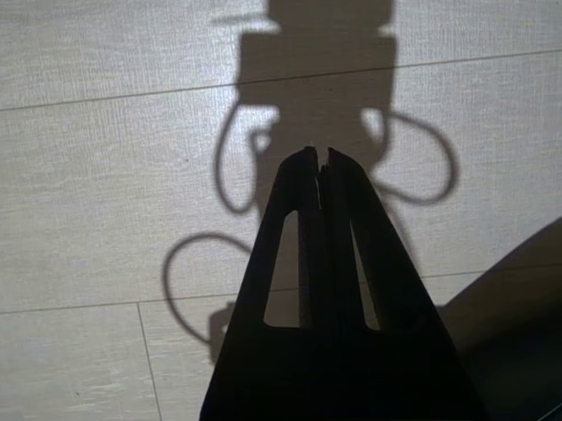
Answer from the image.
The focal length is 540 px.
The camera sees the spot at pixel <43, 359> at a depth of 0.556 m.
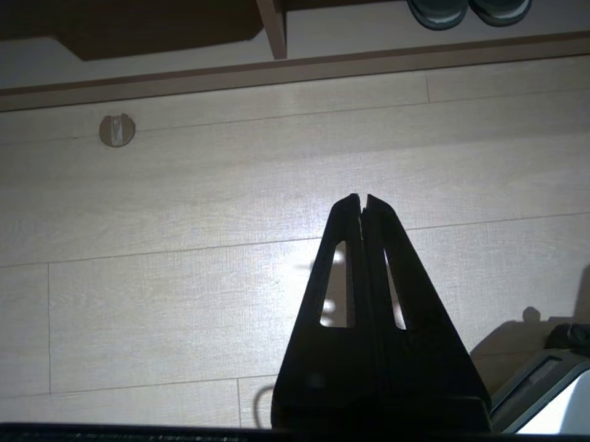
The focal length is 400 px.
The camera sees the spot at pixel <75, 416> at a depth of 0.637 m.
